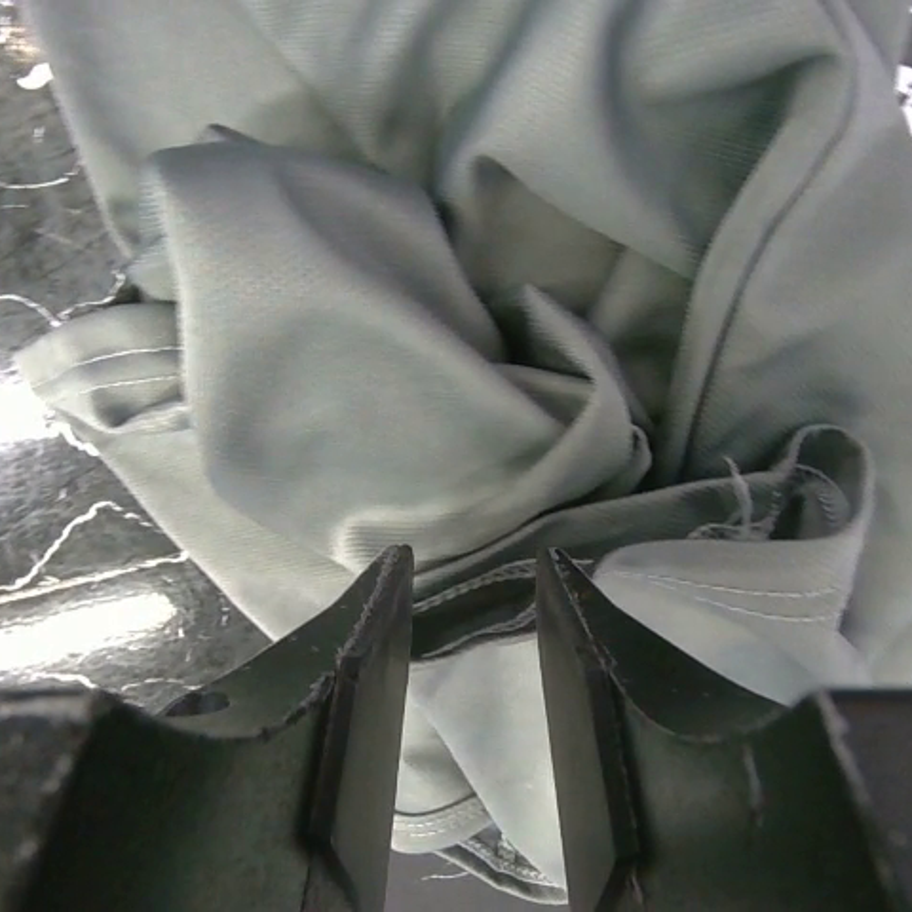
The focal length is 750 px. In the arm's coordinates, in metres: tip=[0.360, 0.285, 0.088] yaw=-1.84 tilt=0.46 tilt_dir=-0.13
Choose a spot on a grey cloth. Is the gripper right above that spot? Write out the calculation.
Grey cloth: at (601, 280)
Spot straight below the gripper: (476, 526)
Error right in the image ≈ 0.027 m
Error up in the image ≈ 0.048 m
Image right, in the arm's axes = (cos(yaw), sin(yaw)) = (cos(-1.84), sin(-1.84)) = (-0.266, -0.964)
Image up, in the arm's axes = (-sin(yaw), cos(yaw)) = (0.964, -0.266)
Move = error right × image right + error up × image up = 0.027 × (-0.266, -0.964) + 0.048 × (0.964, -0.266) = (0.039, -0.039) m
Target = tip + move = (0.360, 0.285) + (0.039, -0.039) = (0.399, 0.246) m
Distance to move = √(0.039² + (-0.039)²) = 0.055 m
Lined up (within 0.02 m)? 0.055 ≥ 0.02, so no
